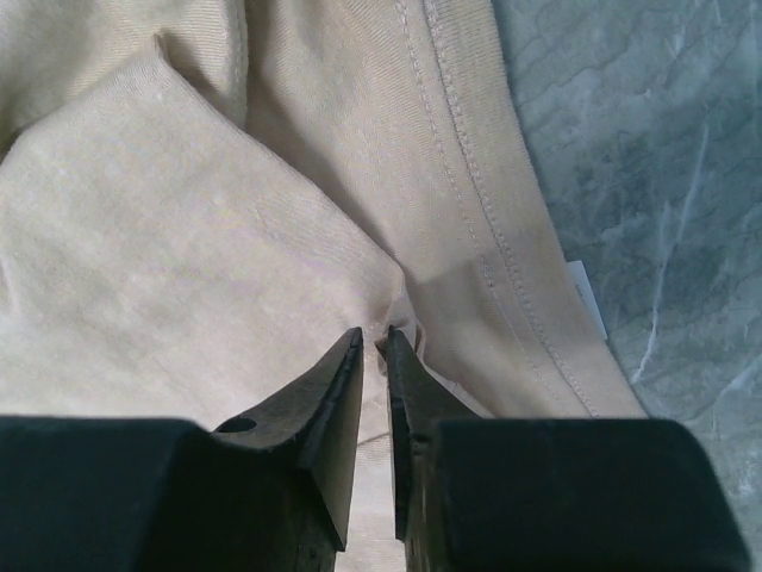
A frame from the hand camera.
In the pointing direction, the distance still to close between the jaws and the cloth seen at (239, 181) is 0.028 metres.
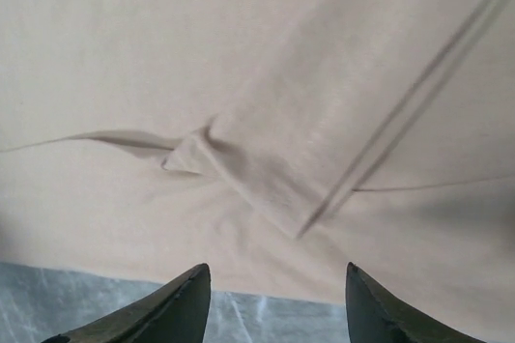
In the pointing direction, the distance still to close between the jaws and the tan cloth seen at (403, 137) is 0.060 metres.
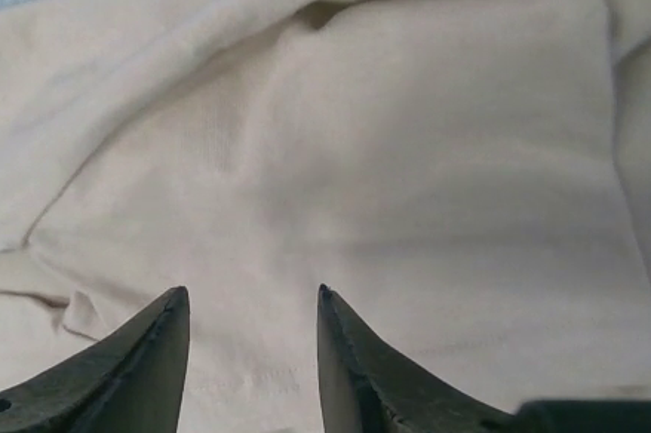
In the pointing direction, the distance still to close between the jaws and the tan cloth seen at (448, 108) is 0.046 metres.
